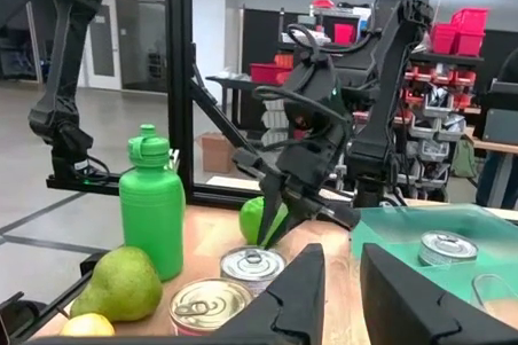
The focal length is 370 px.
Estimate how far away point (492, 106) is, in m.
2.060
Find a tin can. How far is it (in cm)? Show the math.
Location: (212, 298)
Endpoints: (173, 327), (236, 282)
Span in pixels = √((236 - 173)² + (327 - 282)²) = 77 px
True span ≈ 8.2 cm
Depth = focal length × true span / span in pixels = 370 × 8.2 / 77 = 39.4 cm
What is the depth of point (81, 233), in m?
2.294
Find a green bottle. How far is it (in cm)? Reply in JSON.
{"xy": [150, 186], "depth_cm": 43.5}
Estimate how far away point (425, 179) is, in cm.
226.0
